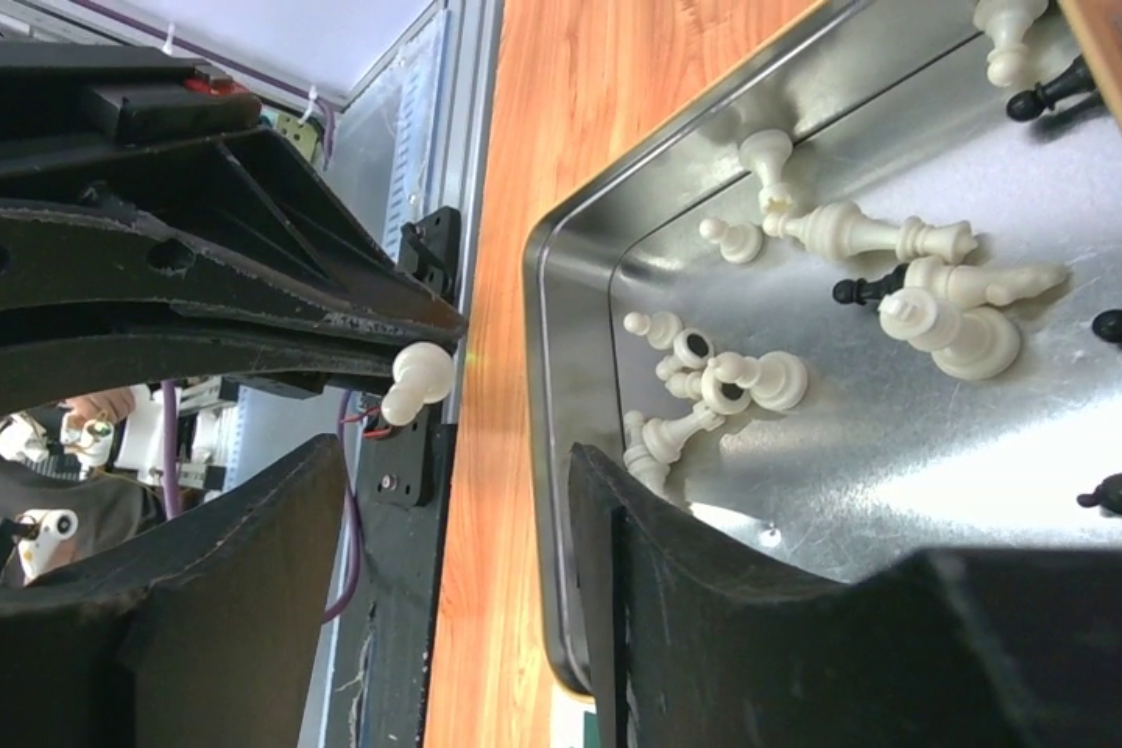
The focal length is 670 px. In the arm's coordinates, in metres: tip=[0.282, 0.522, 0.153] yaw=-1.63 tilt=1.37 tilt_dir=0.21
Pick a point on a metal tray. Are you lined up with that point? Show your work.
Metal tray: pixel (917, 458)
Spot straight below the gripper: (773, 505)
Offset right in the image ≈ 0.047 m
Offset up in the image ≈ 0.007 m
Image right, in the arm's axes = (cos(yaw), sin(yaw)) = (cos(-1.63), sin(-1.63)) = (-0.059, -0.998)
Image up, in the arm's axes = (-sin(yaw), cos(yaw)) = (0.998, -0.059)
Move = offset right × image right + offset up × image up = 0.047 × (-0.059, -0.998) + 0.007 × (0.998, -0.059) = (0.004, -0.047) m
Goal = tip + move = (0.282, 0.522) + (0.004, -0.047) = (0.286, 0.475) m
Length of the move = √(0.004² + (-0.047)²) = 0.047 m
Lined up (within 0.02 m)? 0.047 ≥ 0.02, so no
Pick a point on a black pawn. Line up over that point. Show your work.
Black pawn: pixel (853, 292)
Spot straight below the gripper: (773, 505)
Offset right in the image ≈ 0.045 m
Offset up in the image ≈ 0.058 m
Image right, in the arm's axes = (cos(yaw), sin(yaw)) = (cos(-1.63), sin(-1.63)) = (-0.059, -0.998)
Image up, in the arm's axes = (-sin(yaw), cos(yaw)) = (0.998, -0.059)
Move = offset right × image right + offset up × image up = 0.045 × (-0.059, -0.998) + 0.058 × (0.998, -0.059) = (0.055, -0.048) m
Goal = tip + move = (0.282, 0.522) + (0.055, -0.048) = (0.337, 0.474) m
Length of the move = √(0.055² + (-0.048)²) = 0.073 m
Lined up to begin with (within 0.02 m)? 0.073 ≥ 0.02, so no
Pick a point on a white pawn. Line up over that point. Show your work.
White pawn: pixel (971, 338)
Spot straight below the gripper: (773, 505)
Offset right in the image ≈ 0.071 m
Offset up in the image ≈ 0.032 m
Image right, in the arm's axes = (cos(yaw), sin(yaw)) = (cos(-1.63), sin(-1.63)) = (-0.059, -0.998)
Image up, in the arm's axes = (-sin(yaw), cos(yaw)) = (0.998, -0.059)
Move = offset right × image right + offset up × image up = 0.071 × (-0.059, -0.998) + 0.032 × (0.998, -0.059) = (0.028, -0.073) m
Goal = tip + move = (0.282, 0.522) + (0.028, -0.073) = (0.310, 0.449) m
Length of the move = √(0.028² + (-0.073)²) = 0.078 m
Lined up to begin with (within 0.02 m)? 0.078 ≥ 0.02, so no
